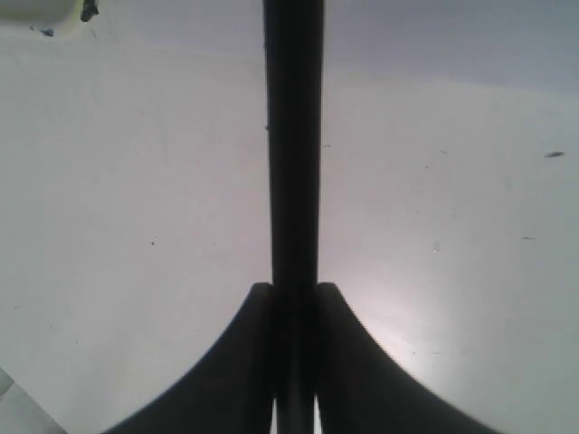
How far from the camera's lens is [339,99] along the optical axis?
0.167 m

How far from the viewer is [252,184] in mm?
212

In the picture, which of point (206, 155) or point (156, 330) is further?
point (156, 330)

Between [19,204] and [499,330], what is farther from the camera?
[19,204]

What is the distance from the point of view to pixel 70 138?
236 millimetres

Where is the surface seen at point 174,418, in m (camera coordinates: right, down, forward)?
(-0.016, 0.031, 0.062)

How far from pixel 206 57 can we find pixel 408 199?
100 mm

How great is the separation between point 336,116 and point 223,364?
11.6cm

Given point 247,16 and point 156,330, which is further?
point 156,330

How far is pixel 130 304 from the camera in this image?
339 millimetres

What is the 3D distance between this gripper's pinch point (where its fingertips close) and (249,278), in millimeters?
147

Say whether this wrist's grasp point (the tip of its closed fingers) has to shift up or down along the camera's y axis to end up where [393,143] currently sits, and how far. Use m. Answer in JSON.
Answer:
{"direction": "up", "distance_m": 0.052}

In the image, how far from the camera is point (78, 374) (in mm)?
501

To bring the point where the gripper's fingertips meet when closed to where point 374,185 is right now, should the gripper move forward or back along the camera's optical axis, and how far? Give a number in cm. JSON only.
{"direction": "forward", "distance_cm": 6.8}

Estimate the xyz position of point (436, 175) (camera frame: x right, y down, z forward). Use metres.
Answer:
(0.058, -0.008, 0.175)

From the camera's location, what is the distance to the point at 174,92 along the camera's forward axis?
19.2 centimetres

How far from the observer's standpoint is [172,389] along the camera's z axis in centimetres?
7.2

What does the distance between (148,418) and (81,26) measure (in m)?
0.158

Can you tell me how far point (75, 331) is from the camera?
0.416 m

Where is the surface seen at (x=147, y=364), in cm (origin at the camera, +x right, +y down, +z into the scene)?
(-12.8, 15.3, 40.8)

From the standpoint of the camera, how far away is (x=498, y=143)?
0.158m

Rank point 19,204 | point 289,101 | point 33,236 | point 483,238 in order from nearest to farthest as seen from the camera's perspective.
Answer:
point 289,101 → point 483,238 → point 19,204 → point 33,236

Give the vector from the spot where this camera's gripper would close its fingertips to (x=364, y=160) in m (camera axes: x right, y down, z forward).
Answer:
(0.029, -0.047, 0.062)

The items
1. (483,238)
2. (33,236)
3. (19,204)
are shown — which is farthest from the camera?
(33,236)

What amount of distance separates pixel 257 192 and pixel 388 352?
13.0 centimetres

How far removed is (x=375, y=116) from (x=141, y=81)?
4.03 inches

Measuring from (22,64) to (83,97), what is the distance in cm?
3.2
